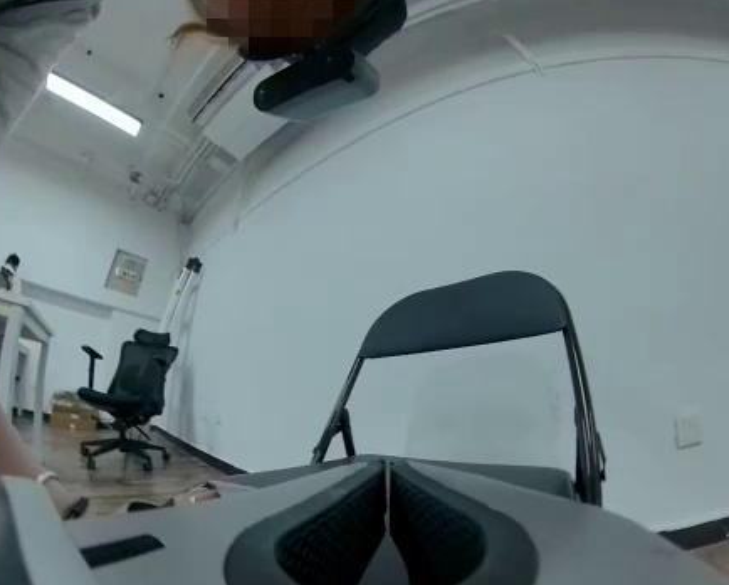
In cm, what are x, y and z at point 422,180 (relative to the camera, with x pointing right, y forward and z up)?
(25.7, 112.5, 51.8)

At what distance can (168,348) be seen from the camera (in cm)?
185.2

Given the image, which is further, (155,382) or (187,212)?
(187,212)

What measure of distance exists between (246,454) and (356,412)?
85.7cm

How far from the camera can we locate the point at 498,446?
1.863ft

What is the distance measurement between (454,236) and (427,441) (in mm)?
734

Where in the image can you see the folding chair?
[580,405]

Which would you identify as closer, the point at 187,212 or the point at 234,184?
the point at 234,184

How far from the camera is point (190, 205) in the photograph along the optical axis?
3365 millimetres

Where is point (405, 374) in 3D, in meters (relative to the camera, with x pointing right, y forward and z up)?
(0.139, 0.823, -0.276)

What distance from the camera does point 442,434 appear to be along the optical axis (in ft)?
2.202

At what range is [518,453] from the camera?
1.739ft

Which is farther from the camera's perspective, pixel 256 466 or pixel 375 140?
pixel 375 140

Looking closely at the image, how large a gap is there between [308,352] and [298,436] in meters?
0.388

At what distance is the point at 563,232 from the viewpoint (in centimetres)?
69.9

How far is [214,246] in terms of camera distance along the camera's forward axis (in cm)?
251.9

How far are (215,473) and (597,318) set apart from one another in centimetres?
210.6

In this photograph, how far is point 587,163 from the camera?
0.716 m
